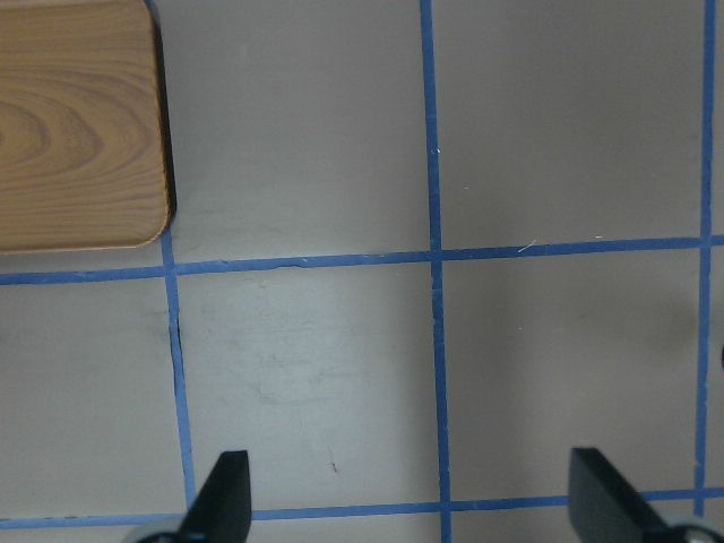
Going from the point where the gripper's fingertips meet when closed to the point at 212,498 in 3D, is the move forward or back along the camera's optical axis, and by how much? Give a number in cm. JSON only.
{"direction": "back", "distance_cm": 4.1}

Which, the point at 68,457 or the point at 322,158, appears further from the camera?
the point at 68,457

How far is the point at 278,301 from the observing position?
475mm

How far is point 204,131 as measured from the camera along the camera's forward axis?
0.459 metres

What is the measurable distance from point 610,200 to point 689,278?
0.102 metres

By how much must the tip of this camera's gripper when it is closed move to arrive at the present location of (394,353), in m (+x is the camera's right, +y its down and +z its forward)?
(0.013, 0.018, 0.319)

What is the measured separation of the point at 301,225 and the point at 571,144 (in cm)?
24.8

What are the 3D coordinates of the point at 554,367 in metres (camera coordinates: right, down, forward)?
(0.172, 0.088, 0.480)

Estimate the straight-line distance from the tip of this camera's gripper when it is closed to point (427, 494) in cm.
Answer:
37.0

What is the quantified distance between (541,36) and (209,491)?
1.483 ft

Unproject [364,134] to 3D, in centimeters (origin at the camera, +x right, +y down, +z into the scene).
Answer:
(-0.2, -12.0, 45.8)

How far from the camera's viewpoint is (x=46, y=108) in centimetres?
45.5

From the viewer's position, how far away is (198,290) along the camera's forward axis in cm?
47.4

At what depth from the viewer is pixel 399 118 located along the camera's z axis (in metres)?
0.456

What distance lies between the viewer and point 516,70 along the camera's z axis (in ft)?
1.480

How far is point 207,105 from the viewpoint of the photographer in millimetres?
456

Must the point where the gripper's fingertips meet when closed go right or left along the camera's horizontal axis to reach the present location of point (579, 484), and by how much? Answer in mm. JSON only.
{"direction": "right", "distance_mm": 44}

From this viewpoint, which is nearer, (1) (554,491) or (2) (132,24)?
(2) (132,24)

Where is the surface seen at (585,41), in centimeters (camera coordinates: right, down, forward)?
(18.7, -19.7, 44.8)

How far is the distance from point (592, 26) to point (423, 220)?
0.218 metres

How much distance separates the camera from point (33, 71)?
452 millimetres

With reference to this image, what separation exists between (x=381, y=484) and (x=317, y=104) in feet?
1.159

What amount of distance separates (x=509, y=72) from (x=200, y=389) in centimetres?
39.6

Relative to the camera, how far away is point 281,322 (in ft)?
1.565
